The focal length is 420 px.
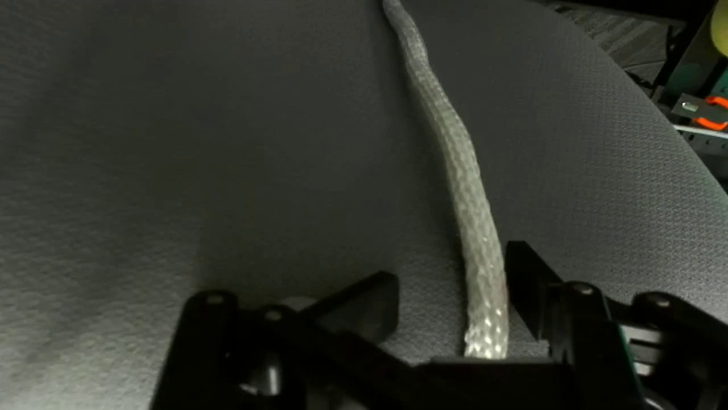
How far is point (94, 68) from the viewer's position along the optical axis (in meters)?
0.174

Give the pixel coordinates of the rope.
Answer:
(480, 239)

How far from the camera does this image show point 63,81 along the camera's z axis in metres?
0.168

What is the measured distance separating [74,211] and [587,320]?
0.539ft

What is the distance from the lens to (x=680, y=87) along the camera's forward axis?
1.297 ft

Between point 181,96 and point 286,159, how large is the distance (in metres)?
0.053

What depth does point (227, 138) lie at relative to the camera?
17.0 cm

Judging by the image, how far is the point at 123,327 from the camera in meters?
0.134

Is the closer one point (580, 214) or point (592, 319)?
point (592, 319)

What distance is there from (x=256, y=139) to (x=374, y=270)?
7.3 centimetres

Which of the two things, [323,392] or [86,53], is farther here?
[86,53]

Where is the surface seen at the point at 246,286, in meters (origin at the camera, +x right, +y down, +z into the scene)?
(-0.041, 0.028, 0.145)

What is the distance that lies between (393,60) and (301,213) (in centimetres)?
9.5

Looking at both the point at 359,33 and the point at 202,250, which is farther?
the point at 359,33

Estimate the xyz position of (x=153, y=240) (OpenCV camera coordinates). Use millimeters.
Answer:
(-75, 11, 147)

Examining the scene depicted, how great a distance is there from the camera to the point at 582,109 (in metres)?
0.204

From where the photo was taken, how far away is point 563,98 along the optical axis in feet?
0.675

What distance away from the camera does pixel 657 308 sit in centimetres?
11.4
